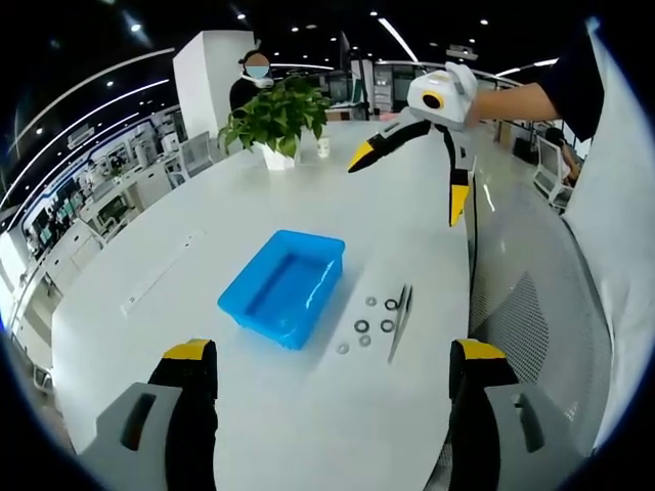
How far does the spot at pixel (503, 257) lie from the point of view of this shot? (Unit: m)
Approximately 0.266 metres.
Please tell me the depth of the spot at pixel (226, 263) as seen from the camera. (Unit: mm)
Maybe 384 millimetres.
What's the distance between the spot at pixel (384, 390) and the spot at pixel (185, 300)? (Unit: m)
That's roughly 0.350 metres.
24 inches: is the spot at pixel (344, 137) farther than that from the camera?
Yes.
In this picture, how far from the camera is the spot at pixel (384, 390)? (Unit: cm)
The camera is 19.6 centimetres from the spot at pixel (384, 390).
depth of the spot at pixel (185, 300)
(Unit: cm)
It's roughly 31.8 centimetres from the lens.
